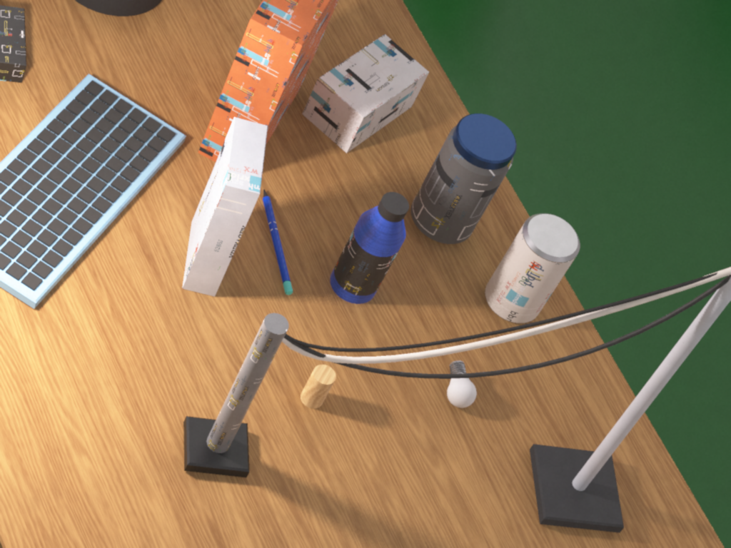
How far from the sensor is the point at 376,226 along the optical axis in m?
2.09

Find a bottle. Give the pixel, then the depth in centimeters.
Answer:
(370, 250), 210.2 centimeters

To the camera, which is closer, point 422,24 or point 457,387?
point 457,387

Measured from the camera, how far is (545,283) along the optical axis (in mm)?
2168

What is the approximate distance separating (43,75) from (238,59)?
251 millimetres

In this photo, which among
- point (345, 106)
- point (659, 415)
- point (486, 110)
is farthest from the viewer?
point (486, 110)

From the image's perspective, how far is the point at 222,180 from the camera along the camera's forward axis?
200.8 centimetres

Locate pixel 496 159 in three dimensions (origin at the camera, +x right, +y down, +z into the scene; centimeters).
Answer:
(14.0, -12.3, 215.8)

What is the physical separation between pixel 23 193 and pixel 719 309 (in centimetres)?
73.4

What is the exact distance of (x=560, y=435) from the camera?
2.15 m

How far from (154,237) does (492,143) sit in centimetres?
37.6

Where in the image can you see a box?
(365,93)

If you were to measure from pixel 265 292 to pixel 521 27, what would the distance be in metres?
1.89

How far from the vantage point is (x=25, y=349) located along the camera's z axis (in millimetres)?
2001

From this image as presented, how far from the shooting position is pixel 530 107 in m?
3.79

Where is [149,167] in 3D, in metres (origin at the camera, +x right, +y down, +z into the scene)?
(-0.234, -0.115, 2.176)

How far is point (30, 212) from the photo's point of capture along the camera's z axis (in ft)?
6.84

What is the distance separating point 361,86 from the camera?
228.2 centimetres

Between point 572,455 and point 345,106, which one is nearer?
point 572,455
